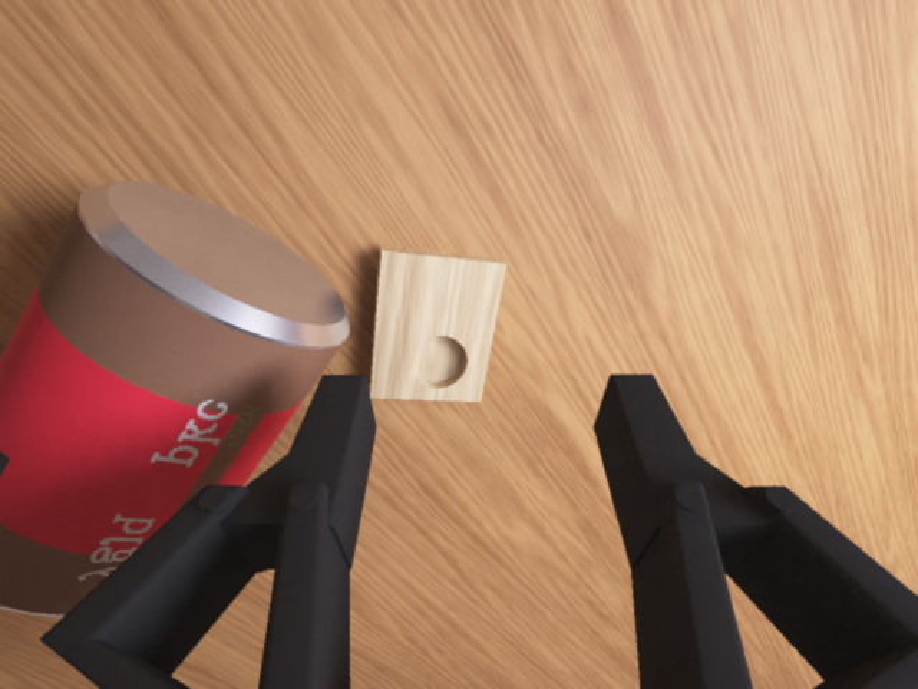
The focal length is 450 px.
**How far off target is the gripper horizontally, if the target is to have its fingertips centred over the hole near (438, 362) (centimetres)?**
2.6 cm

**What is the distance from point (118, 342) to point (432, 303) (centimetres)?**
10.1 cm

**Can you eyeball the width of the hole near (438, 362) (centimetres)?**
2.4 cm

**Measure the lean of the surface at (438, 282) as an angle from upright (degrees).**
90 degrees

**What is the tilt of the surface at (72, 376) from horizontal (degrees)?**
20 degrees

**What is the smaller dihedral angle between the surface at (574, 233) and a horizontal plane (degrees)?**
0 degrees

